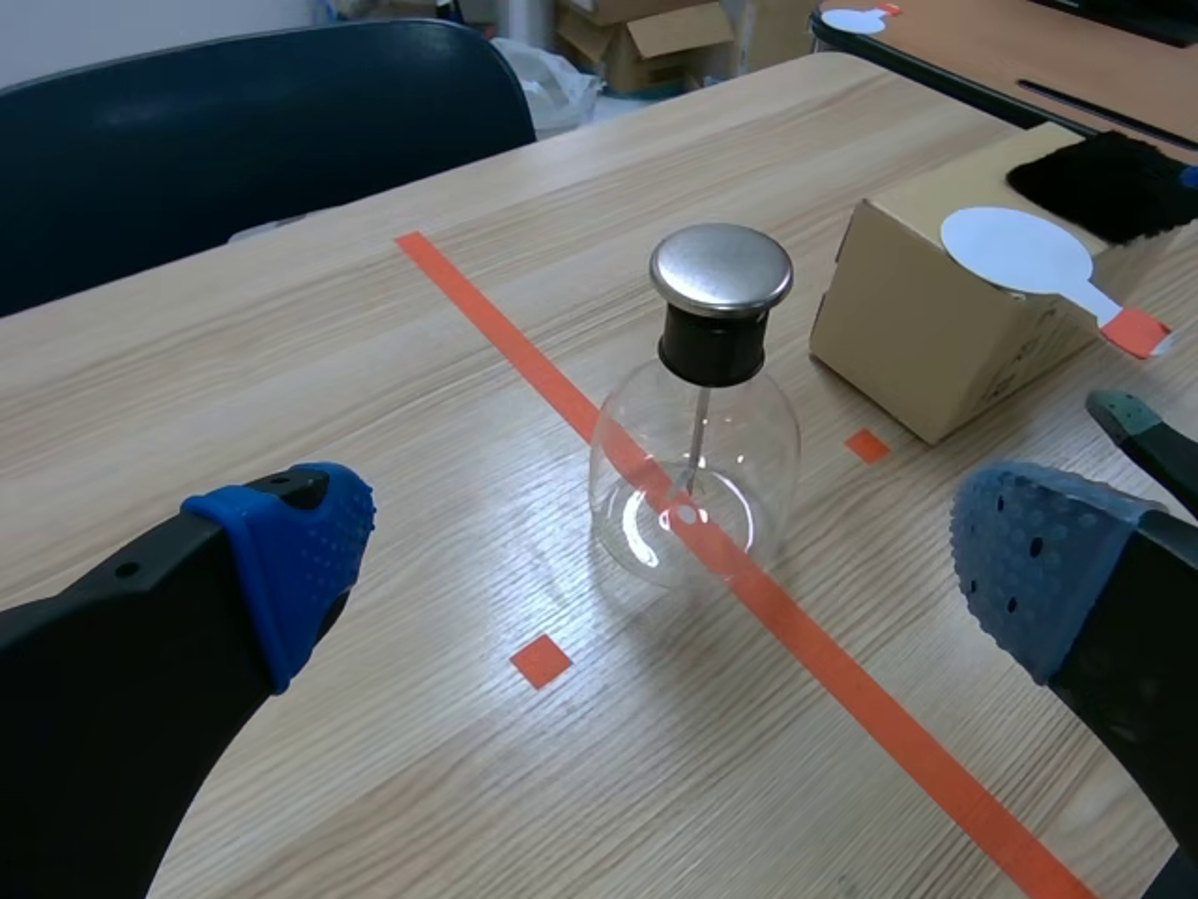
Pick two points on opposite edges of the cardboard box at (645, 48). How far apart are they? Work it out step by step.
True size ~ 42.3 cm
Edges: (568, 51), (710, 46)
Apparent size = sqrt((710 - 568)**2 + (51 - 46)**2) = 142 px
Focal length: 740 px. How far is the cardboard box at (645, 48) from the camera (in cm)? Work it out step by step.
Depth = focal length * true size / apparent size = 740 * 42.3 / 142 = 220.4 cm
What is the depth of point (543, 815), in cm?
28.2
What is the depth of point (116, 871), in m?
0.070
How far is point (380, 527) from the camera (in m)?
0.365
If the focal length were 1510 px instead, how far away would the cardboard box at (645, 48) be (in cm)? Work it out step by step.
Depth = focal length * true size / apparent size = 1510 * 42.3 / 142 = 449.8 cm
